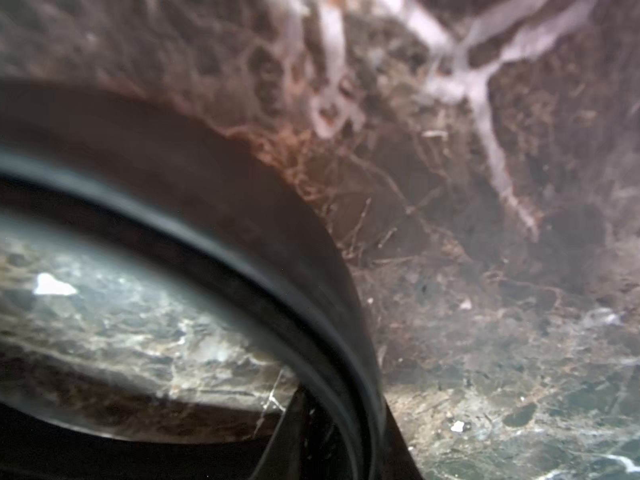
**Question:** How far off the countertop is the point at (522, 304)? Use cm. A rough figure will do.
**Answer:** roughly 0 cm

